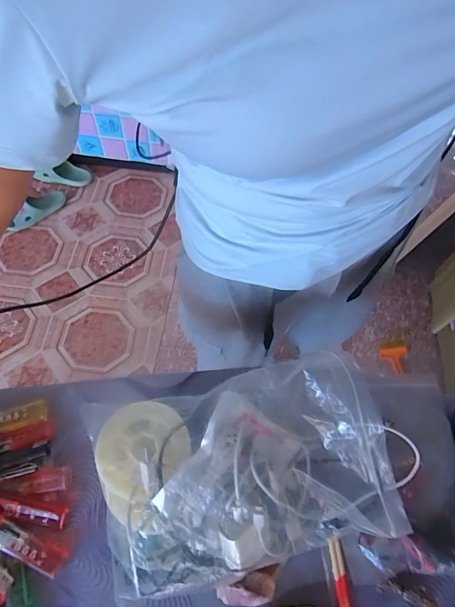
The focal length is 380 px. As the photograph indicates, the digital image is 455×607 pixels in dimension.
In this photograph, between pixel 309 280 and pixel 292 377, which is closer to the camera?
pixel 292 377

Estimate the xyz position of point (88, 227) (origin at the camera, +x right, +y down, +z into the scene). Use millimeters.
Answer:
(-522, -281, 1403)

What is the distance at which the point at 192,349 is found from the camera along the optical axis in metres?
1.181

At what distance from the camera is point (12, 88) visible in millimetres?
183

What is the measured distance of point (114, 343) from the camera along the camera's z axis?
1.188 metres

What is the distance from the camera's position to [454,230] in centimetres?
135.3

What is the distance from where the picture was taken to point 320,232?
0.353 meters

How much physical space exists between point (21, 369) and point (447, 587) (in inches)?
46.29

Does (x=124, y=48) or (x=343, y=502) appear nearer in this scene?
(x=124, y=48)

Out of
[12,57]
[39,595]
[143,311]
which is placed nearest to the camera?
[12,57]

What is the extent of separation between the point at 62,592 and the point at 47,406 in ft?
0.558

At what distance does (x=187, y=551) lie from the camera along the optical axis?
292mm

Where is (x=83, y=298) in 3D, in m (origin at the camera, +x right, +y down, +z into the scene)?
(-0.493, -0.015, 1.268)

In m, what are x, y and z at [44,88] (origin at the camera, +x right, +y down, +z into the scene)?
(-0.089, -0.104, 0.185)

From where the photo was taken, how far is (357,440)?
1.039 ft

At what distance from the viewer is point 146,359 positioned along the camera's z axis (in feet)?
3.831

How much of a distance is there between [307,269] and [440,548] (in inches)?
11.14

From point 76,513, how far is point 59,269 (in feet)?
3.654

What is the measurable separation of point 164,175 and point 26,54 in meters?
1.419

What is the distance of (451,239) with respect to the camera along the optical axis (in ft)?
4.446

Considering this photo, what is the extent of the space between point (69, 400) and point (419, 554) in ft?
1.209

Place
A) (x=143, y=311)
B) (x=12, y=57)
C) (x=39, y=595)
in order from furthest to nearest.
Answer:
(x=143, y=311)
(x=39, y=595)
(x=12, y=57)

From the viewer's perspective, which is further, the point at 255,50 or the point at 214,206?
the point at 214,206
